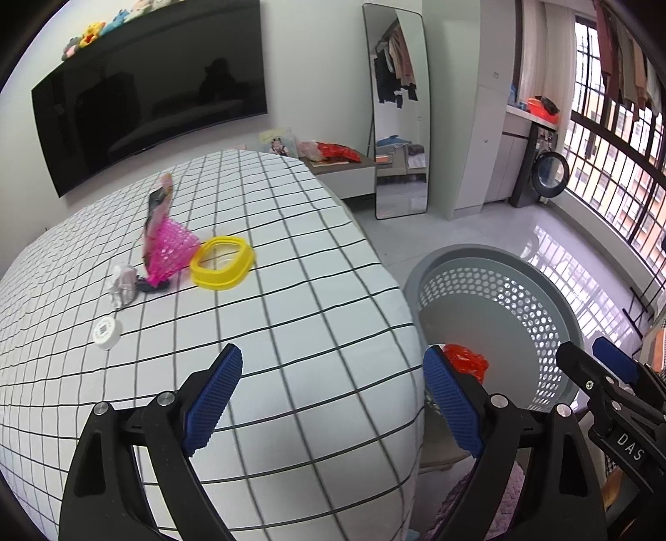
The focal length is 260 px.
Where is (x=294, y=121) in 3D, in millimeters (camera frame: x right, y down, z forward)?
(-221, -898, 1251)

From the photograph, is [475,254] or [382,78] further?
[382,78]

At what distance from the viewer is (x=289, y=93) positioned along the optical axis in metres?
1.121

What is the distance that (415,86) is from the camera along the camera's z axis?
3.842 feet

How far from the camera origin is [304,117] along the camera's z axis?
125.4 centimetres

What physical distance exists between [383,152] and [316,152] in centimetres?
40.6

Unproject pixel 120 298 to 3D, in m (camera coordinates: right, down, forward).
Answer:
(-0.241, 0.022, 0.214)

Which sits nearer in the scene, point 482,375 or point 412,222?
point 482,375

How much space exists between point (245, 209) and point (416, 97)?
1.480 m

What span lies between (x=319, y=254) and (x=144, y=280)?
0.208 m

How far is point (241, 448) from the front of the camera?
0.139 m

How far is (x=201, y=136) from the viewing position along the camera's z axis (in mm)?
1098

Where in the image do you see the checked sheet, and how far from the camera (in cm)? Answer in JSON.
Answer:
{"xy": [291, 333], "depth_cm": 20.7}

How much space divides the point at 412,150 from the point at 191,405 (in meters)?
1.710

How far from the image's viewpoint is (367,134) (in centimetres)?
144.7

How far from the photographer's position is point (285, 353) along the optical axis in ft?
0.636

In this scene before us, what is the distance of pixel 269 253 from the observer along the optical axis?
0.279m

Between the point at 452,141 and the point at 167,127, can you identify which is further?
the point at 452,141
